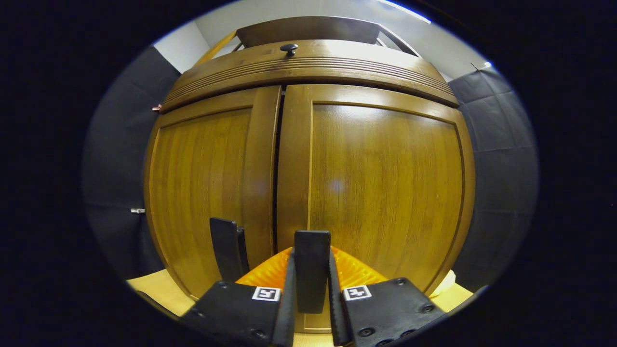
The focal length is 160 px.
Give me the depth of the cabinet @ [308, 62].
~155 millimeters
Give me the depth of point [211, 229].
~120 millimeters
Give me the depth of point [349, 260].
~104 millimeters
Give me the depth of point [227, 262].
~115 millimeters
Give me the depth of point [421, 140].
~140 millimeters
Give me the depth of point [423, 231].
~135 millimeters
